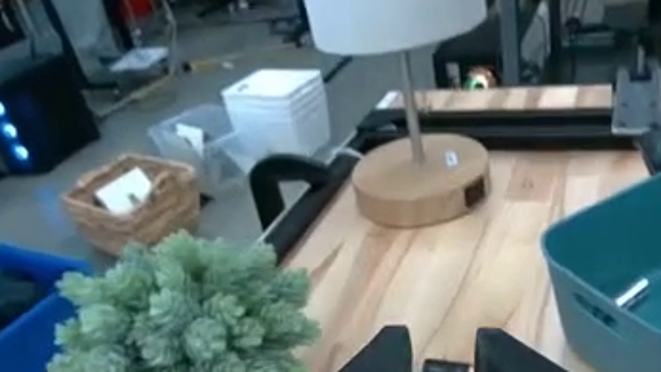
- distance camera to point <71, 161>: 353 centimetres
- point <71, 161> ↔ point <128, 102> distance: 73 centimetres
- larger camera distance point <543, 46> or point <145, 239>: point <543, 46>
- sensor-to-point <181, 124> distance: 284 centimetres
